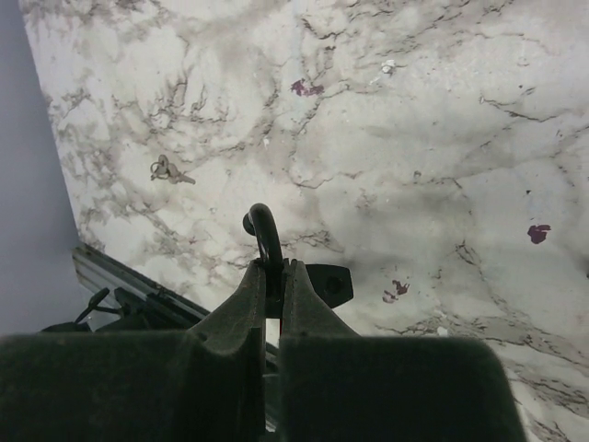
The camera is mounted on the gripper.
Camera-to-point at [254, 253] range, in millimetres? Reply in plain English.
Looks like 296 millimeters.
Please tell me the depth of the point at [5, 308] as seen from the camera. (Unit: millimetres) Reply in plain English.
598 millimeters from the camera.
camera-to-point at [13, 200] minus camera-to-point at [266, 63], in millimetres? Reply in plain English.
Roughly 344 millimeters farther from the camera.
which one is more distant the point at [273, 304] or the point at [536, 375]
Reply in plain English.
The point at [536, 375] is further.
